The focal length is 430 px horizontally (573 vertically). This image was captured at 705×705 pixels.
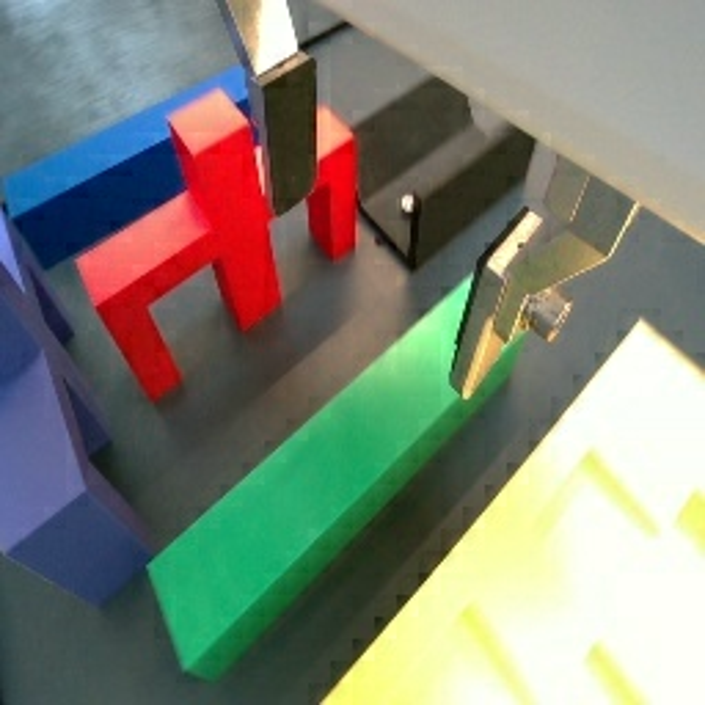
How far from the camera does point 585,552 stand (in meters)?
0.167

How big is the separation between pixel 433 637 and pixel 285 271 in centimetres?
20.3

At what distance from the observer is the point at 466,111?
1.145ft

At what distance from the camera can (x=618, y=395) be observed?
0.612ft

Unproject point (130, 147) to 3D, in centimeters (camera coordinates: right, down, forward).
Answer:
(-15.2, -11.1, 30.4)

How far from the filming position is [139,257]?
0.214 meters

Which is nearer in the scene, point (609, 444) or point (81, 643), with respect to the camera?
point (609, 444)

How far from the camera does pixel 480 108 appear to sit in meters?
0.374

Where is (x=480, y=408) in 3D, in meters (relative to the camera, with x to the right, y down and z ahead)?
(0.078, 0.023, 0.247)

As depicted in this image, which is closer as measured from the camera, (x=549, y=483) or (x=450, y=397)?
(x=549, y=483)

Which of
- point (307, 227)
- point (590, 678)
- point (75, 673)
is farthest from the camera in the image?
point (307, 227)

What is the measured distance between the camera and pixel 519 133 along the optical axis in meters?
0.289

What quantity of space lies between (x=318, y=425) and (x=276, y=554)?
4.8 centimetres

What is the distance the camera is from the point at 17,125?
32.9 cm

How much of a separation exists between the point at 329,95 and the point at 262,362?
0.222 metres

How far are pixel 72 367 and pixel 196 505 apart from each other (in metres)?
0.088

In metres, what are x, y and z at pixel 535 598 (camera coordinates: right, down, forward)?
(0.068, 0.065, 0.152)

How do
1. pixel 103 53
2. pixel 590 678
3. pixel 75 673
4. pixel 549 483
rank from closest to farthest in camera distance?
pixel 590 678 → pixel 549 483 → pixel 75 673 → pixel 103 53

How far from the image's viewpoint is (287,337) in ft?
0.895

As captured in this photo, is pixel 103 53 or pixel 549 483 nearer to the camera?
pixel 549 483

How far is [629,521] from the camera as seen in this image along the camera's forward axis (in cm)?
17.2

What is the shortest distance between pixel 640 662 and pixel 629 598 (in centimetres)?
1.6

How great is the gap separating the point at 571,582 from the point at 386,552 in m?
0.085
